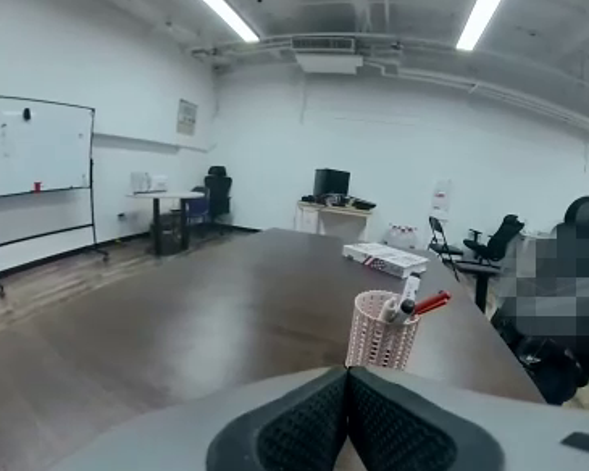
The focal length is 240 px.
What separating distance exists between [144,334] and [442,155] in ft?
13.471

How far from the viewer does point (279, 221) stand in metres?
4.335

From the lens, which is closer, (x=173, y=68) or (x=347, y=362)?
(x=347, y=362)

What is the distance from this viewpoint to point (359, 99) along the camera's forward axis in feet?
11.914

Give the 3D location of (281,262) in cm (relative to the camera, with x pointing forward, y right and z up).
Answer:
(73.8, -4.0, -8.0)

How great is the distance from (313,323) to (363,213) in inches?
110.23

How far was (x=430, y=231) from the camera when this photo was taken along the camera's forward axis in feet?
11.353

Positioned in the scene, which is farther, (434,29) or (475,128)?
(475,128)

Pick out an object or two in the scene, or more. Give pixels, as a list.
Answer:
- whiteboard [41,144]

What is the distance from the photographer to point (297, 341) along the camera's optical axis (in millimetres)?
359

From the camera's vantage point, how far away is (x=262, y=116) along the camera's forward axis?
4.254 meters

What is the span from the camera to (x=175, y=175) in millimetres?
4039

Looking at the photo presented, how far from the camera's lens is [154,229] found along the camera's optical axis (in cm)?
313.8

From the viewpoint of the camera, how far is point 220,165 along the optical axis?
15.208ft

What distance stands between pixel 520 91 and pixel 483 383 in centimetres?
455.3

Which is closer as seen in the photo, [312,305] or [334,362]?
[334,362]

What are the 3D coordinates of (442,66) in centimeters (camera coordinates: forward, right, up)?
(284.3, 211.6, 263.2)

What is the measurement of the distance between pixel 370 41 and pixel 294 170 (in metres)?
2.322
